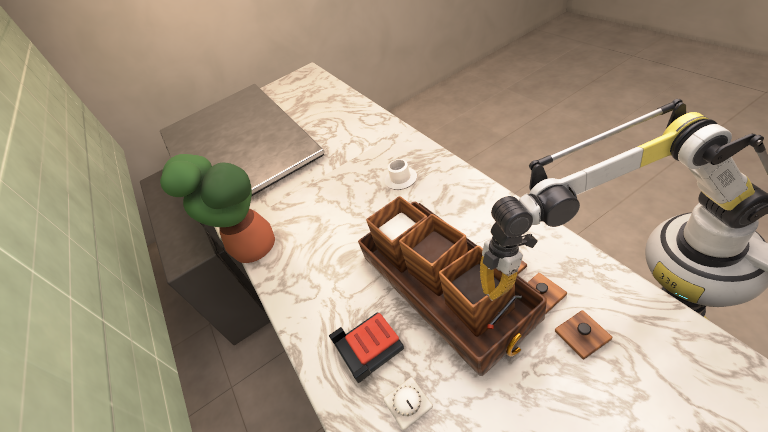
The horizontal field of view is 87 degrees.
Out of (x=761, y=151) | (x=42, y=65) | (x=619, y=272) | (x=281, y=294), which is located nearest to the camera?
(x=761, y=151)

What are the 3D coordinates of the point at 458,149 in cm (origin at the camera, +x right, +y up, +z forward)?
(61.1, 54.5, 332.4)

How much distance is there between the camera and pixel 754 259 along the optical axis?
1188 mm

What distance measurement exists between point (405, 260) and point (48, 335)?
969 millimetres

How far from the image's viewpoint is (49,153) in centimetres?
147.6

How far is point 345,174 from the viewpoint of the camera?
6.442 ft

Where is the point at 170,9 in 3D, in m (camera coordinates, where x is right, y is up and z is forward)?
(-1.372, 1.327, 2.606)

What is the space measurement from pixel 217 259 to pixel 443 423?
146.4 centimetres

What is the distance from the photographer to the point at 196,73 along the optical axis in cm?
288.3

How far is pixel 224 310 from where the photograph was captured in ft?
7.570

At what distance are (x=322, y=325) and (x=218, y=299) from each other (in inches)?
42.87

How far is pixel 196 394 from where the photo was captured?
234.1 cm

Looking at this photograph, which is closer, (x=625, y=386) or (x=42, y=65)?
(x=625, y=386)

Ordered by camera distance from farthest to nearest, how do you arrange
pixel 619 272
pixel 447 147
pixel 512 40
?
pixel 512 40, pixel 447 147, pixel 619 272

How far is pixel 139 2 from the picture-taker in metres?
2.504

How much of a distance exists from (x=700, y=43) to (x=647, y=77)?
69.3 cm

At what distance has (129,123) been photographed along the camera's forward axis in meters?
2.823

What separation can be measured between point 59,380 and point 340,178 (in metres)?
1.314

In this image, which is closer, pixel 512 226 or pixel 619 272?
pixel 512 226

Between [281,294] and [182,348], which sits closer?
[281,294]

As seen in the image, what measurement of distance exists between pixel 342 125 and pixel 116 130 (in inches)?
67.08

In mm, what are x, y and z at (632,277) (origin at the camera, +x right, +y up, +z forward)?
(784, -194, 1279)

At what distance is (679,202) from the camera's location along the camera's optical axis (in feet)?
8.202
